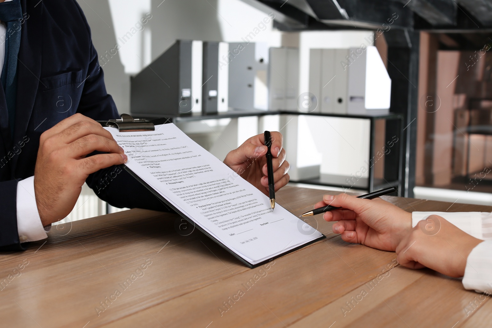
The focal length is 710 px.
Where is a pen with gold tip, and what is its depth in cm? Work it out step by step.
Position in the image: (366, 195)
Edges: (299, 216), (396, 189)
Span in the image = √((396 - 299)² + (216 - 189)²) = 101 px
Actual span ≈ 13.9 cm
Depth = focal length × actual span / span in the image = 710 × 13.9 / 101 = 97.7 cm
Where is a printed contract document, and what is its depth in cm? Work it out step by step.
Position in the image: (212, 195)
Edges: (104, 128), (295, 249)
Span in the image = √((295 - 104)² + (249 - 128)²) = 226 px
Actual span ≈ 29.0 cm
Depth = focal length × actual span / span in the image = 710 × 29.0 / 226 = 91.1 cm
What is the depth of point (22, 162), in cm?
112.2
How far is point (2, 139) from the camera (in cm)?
106.4
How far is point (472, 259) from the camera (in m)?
0.801
